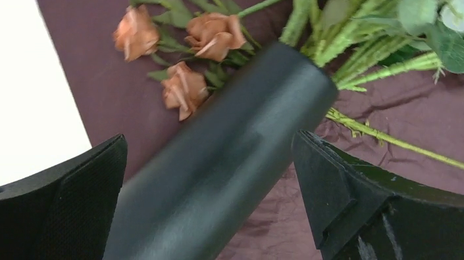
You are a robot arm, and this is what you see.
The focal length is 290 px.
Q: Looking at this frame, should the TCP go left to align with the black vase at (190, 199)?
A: yes
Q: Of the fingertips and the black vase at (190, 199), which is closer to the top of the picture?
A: The fingertips are closer to the top edge than the black vase at (190, 199).
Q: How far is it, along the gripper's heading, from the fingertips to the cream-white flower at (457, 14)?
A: In the pointing direction, the distance still to close between the jaws and the cream-white flower at (457, 14) is 7.6 centimeters.
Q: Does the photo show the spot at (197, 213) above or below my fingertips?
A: The spot at (197, 213) appears below the fingertips in the photo.
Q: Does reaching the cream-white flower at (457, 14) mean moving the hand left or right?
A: To center on the cream-white flower at (457, 14), the arm must translate right.
